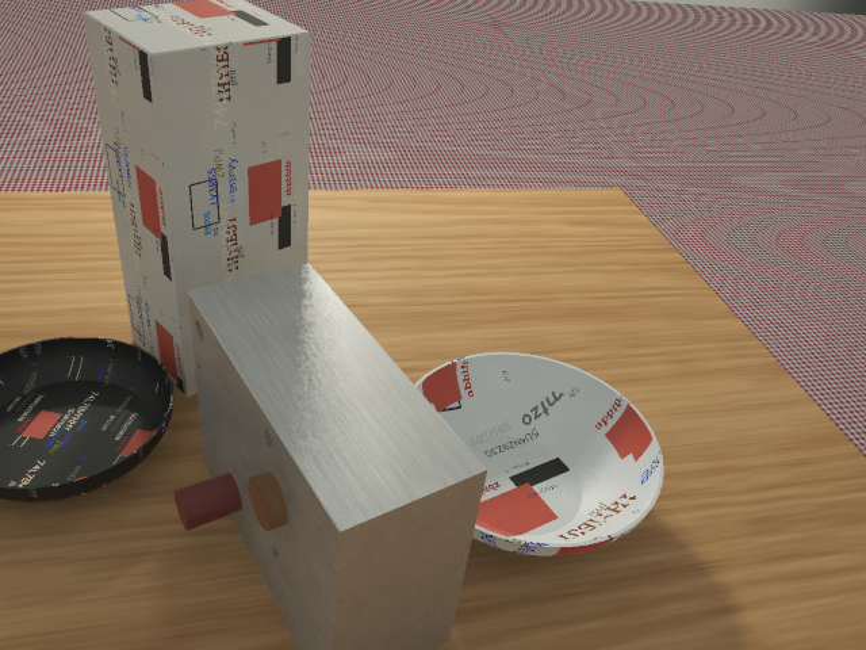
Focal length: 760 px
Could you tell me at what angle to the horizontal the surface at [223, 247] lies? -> 90 deg
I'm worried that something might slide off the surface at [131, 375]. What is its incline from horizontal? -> 48 deg
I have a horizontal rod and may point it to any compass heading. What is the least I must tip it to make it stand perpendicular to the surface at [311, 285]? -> 90 deg
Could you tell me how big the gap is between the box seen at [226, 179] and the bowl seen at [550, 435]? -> 0.098 m
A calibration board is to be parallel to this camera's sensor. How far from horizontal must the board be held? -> 54 deg
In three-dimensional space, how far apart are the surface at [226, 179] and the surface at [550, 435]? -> 0.229 m
